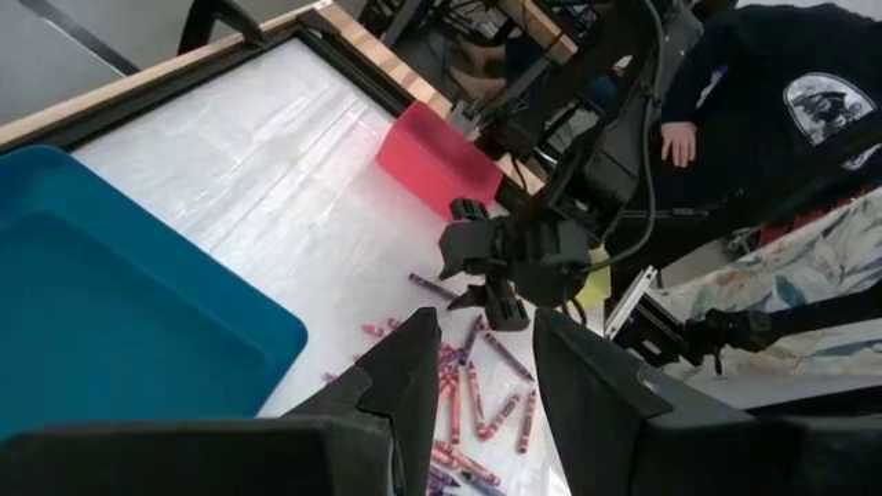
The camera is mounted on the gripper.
the blue tray near [145, 338] side-to-side offset:
left by 263 mm
the blue tray near [145, 338] depth estimate:
372 mm
